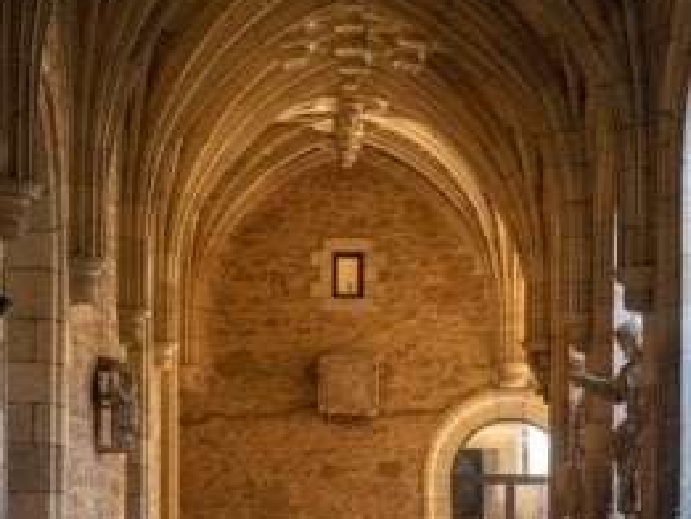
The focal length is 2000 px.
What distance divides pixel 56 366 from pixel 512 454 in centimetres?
1383

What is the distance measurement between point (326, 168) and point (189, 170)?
199 inches

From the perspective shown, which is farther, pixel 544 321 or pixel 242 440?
pixel 242 440

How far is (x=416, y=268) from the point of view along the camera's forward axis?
25700mm

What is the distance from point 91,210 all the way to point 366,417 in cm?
1173

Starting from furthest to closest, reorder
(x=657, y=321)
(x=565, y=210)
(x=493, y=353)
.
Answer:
(x=493, y=353) > (x=565, y=210) > (x=657, y=321)

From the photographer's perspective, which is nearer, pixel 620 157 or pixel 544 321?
pixel 620 157

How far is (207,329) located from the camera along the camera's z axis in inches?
1003

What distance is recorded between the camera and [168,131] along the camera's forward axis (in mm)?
18112

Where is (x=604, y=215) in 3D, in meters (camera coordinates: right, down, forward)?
(2.05, -0.35, 15.77)

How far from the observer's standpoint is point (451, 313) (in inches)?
1002

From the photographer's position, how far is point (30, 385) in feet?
40.1

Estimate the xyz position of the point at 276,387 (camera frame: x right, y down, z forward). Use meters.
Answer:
(-0.87, 1.63, 25.33)

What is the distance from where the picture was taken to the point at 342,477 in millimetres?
24951

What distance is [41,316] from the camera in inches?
491

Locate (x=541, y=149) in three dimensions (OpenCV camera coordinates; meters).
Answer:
(1.84, -1.03, 18.83)

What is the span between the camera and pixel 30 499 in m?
12.0

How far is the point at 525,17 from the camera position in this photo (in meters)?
17.5

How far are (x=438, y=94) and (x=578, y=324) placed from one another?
17.1ft

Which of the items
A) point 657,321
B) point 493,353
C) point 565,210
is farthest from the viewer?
point 493,353

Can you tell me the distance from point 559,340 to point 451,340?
6.96 metres

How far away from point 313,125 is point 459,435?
14.2ft

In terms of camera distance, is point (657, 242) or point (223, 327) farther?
point (223, 327)
